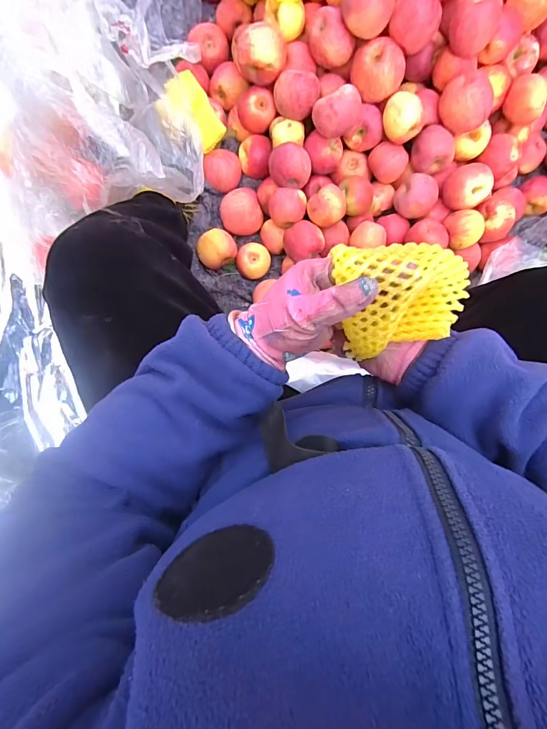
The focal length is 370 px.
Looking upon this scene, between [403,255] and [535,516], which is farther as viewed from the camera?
[403,255]

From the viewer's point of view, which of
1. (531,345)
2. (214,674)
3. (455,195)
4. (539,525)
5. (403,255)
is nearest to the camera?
(214,674)

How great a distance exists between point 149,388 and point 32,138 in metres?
0.49

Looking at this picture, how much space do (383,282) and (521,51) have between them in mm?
790

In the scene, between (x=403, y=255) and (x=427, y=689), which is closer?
(x=427, y=689)

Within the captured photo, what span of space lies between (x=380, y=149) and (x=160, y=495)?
2.417 ft

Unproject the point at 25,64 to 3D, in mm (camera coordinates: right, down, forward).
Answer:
(-355, -430, 530)

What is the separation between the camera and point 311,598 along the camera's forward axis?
0.14 meters

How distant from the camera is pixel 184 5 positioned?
743 millimetres

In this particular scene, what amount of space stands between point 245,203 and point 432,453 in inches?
25.47

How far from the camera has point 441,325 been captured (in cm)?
28.2

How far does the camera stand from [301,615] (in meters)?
0.13

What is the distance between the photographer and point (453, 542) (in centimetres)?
15.8

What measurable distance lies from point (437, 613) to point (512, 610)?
0.03 m

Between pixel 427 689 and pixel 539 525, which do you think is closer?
pixel 427 689

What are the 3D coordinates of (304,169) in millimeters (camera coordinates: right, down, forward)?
(57, -361, 687)

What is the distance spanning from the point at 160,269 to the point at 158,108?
1.474 feet

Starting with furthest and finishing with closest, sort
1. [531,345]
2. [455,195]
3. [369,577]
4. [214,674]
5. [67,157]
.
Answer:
[455,195]
[67,157]
[531,345]
[369,577]
[214,674]

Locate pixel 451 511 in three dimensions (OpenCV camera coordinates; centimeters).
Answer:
(8.2, 6.8, 17.1)

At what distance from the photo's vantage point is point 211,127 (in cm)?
68.4

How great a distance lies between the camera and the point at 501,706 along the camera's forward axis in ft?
0.42

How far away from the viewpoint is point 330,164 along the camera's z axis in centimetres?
71.6

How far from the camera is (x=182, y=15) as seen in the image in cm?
74.8
